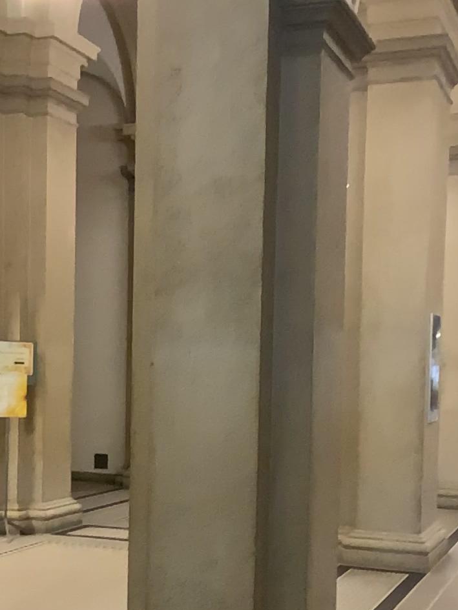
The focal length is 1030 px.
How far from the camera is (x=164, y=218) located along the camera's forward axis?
15.3 feet

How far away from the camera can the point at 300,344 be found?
454 centimetres

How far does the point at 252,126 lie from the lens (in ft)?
14.8

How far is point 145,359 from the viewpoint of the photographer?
4.69 meters

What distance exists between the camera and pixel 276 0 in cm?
461

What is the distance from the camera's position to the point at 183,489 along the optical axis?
455 cm

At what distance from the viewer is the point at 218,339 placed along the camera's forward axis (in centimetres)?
451

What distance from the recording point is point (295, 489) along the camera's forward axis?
452cm

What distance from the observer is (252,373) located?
4.45 metres
